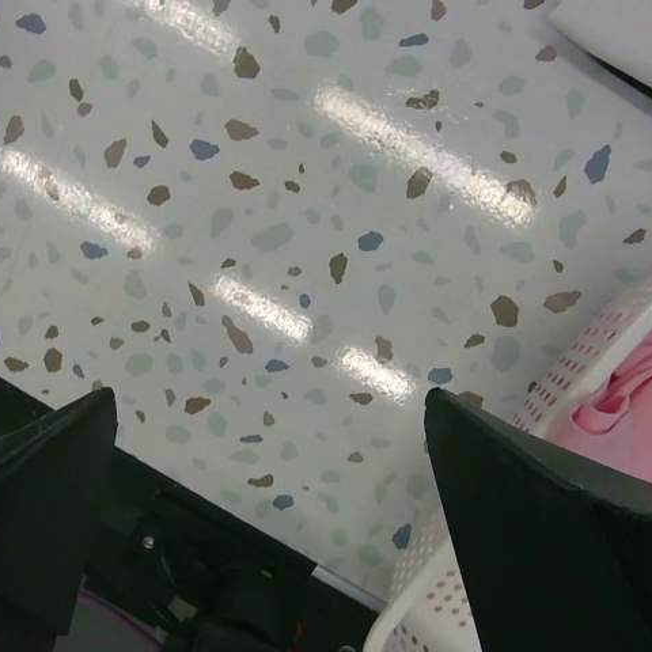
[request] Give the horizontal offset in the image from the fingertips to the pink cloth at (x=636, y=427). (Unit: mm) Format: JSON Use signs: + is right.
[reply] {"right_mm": 207}
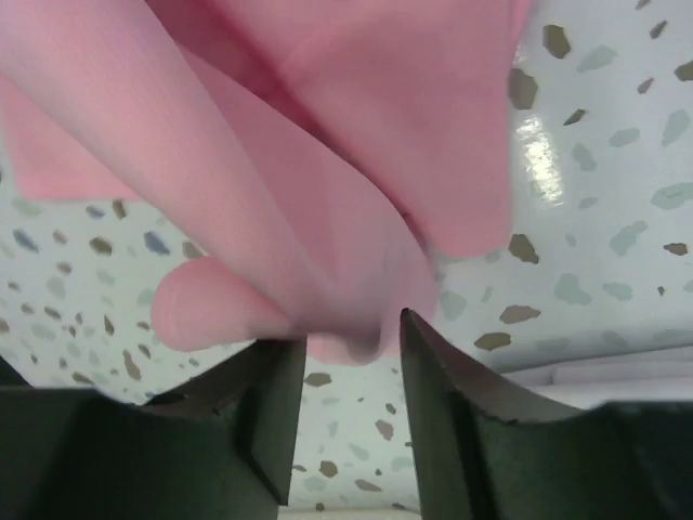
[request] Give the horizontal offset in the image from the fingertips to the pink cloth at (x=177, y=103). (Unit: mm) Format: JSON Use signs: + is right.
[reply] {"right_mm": -35}
